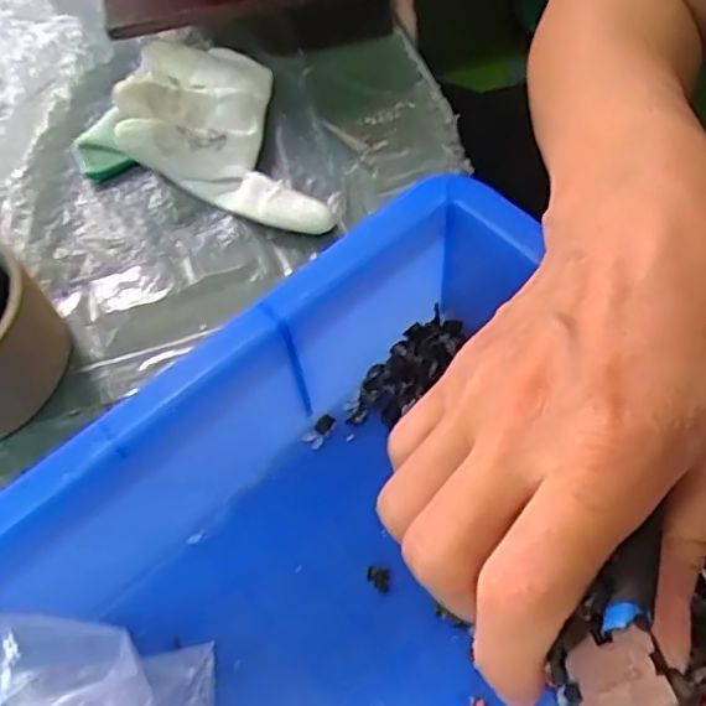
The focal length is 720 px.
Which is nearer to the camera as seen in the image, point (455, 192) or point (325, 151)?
point (455, 192)

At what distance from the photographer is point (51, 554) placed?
21.9cm

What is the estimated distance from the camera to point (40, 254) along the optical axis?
350mm

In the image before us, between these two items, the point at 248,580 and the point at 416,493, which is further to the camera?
the point at 248,580

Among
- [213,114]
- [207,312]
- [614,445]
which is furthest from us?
[213,114]

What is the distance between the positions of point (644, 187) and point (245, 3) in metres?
0.266

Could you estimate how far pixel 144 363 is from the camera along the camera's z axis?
31.5cm

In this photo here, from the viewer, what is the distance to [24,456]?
0.974ft

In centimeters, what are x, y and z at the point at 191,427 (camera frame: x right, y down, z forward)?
(-5.1, 2.4, 22.9)

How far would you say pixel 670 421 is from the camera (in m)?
0.162

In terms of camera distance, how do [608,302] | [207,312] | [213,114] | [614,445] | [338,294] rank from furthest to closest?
1. [213,114]
2. [207,312]
3. [338,294]
4. [608,302]
5. [614,445]

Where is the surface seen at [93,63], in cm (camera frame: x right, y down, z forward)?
(-15.8, -17.6, 44.0)

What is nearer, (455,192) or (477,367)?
(477,367)

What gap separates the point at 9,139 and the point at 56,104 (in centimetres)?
3.3

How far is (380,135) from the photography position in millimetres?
374

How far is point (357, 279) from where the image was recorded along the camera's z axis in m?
0.243

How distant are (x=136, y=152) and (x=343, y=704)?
268 millimetres

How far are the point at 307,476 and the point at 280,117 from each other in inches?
7.86

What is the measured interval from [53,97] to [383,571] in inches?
13.05

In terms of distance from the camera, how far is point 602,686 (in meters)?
0.145

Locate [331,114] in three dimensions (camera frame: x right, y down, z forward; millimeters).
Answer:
(-12, -127, 383)

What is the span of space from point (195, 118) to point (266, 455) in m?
0.189

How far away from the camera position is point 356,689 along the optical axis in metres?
0.236
